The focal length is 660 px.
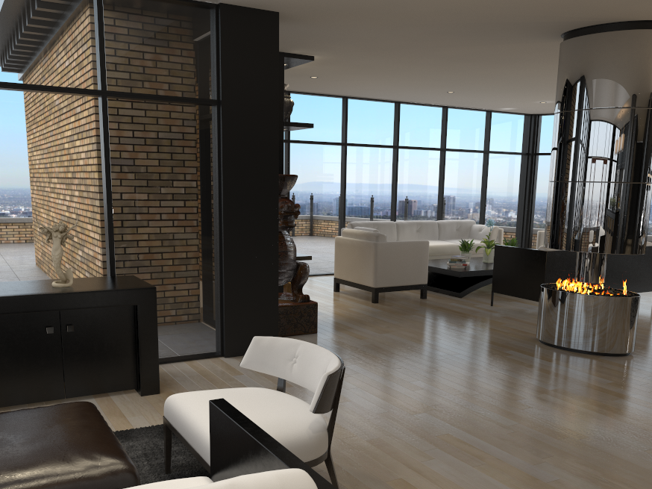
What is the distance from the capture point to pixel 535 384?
4.80 metres

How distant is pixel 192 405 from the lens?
9.58ft

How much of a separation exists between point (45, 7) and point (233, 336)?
8.85 feet

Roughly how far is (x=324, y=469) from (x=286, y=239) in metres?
3.27

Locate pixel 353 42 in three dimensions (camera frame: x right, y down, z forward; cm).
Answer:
(26, -189, 647)

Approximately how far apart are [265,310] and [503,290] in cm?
347

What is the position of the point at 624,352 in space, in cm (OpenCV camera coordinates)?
(259, 93, 562)

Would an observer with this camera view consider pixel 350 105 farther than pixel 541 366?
Yes

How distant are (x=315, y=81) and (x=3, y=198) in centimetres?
515

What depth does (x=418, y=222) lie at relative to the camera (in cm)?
1093

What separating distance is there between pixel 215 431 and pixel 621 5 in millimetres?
4492

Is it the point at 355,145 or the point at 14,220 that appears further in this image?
the point at 355,145

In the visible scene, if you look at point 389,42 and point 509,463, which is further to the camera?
point 389,42

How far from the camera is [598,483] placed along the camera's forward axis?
314 centimetres

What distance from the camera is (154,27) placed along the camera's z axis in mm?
5020

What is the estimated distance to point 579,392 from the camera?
4.61m

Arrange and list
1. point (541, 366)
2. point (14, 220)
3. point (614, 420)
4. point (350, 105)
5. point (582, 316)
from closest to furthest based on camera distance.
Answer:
point (614, 420)
point (14, 220)
point (541, 366)
point (582, 316)
point (350, 105)

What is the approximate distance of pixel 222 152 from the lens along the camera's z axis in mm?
5244

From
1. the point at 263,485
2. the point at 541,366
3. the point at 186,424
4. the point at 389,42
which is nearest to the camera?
the point at 263,485

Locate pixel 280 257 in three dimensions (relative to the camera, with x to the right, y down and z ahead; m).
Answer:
(-0.42, 0.12, 6.21)

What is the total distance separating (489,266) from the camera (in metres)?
9.02

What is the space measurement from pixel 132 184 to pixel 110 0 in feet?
4.17

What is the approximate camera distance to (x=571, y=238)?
5.74 meters
